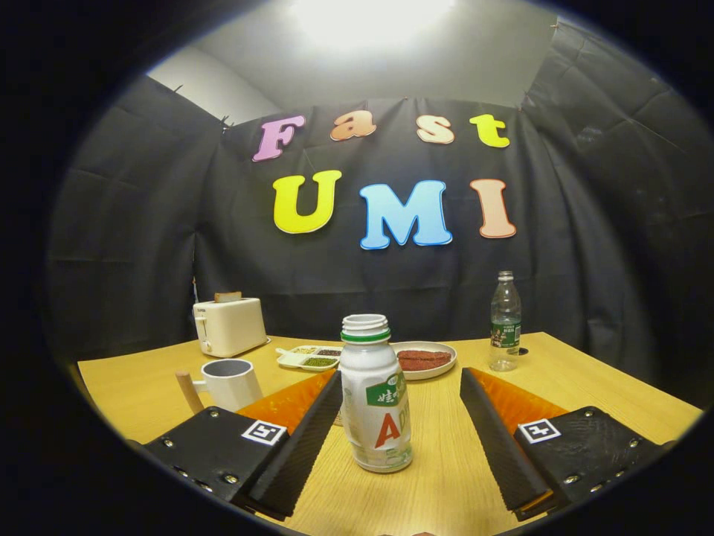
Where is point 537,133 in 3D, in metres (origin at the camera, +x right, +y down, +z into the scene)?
(0.771, -0.735, 0.717)

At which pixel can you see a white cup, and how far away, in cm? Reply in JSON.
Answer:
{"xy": [230, 383], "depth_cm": 23.1}

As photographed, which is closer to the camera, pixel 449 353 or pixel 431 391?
pixel 431 391

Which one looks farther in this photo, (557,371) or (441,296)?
(441,296)

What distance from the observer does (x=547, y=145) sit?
0.712m

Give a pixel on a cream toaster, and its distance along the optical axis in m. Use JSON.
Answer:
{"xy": [229, 326], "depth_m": 0.548}

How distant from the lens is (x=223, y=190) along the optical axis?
3.198 ft

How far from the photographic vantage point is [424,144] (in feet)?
2.703

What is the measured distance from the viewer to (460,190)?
2.560 feet

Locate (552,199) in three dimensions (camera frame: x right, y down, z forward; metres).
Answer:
(0.720, -0.314, 0.668)

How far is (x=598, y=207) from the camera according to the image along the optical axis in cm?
53.8

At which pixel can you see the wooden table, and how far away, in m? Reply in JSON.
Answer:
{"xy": [593, 380], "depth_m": 0.217}

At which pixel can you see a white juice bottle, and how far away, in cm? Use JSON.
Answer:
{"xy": [375, 402], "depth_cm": 14.3}

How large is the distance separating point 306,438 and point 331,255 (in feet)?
2.575

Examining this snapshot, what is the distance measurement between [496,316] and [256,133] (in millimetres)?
1335

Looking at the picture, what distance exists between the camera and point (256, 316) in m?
0.659

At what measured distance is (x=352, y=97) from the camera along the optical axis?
919 millimetres

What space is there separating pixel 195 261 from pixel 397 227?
90.0 cm

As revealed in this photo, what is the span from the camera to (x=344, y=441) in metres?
0.220

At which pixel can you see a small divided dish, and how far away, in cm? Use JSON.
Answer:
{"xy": [309, 358], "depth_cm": 50.1}

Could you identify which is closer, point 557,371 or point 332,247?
point 557,371

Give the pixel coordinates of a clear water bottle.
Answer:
(505, 321)

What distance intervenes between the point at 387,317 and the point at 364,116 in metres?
0.970
